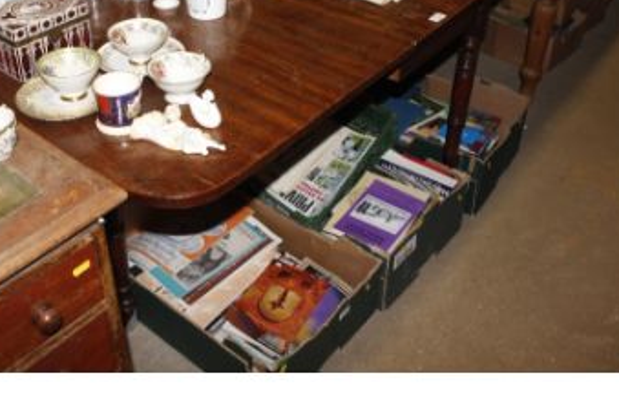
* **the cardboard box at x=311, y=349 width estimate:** 0.34 m.
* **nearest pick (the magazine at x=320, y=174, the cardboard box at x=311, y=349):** The cardboard box.
